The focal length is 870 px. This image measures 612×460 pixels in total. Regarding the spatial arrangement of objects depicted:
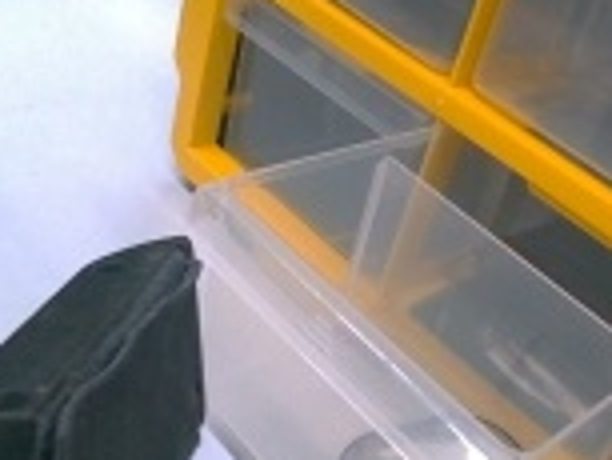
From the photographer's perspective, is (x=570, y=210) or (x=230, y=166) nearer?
(x=570, y=210)

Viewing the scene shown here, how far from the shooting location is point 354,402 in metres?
0.21

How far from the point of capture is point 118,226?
393 mm

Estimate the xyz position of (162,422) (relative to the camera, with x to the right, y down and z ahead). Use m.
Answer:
(-0.013, 0.018, 0.086)

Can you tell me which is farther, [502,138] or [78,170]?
[78,170]

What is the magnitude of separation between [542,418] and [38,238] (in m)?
0.22

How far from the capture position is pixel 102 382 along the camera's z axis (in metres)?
0.07

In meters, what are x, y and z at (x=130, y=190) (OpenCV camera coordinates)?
(-0.079, -0.018, 0.417)

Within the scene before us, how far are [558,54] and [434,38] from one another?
2.02 inches

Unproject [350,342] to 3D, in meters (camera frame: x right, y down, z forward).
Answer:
(0.011, 0.027, 0.212)

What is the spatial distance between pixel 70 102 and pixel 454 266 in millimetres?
265

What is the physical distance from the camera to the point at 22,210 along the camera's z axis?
1.278 feet

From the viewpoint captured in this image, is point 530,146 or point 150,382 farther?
point 530,146

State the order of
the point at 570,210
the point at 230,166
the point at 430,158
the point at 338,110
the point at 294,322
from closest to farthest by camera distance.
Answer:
the point at 294,322 → the point at 570,210 → the point at 430,158 → the point at 338,110 → the point at 230,166

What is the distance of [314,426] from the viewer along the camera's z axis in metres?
0.24

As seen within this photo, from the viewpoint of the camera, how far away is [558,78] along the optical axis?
0.891ft

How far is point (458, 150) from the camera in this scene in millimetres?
304

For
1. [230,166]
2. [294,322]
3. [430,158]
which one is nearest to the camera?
[294,322]

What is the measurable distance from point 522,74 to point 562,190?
0.04m

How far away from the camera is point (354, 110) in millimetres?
328

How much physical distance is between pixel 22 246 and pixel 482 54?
200mm

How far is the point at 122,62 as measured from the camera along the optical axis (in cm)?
52.0

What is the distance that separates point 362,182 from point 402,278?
0.121 ft
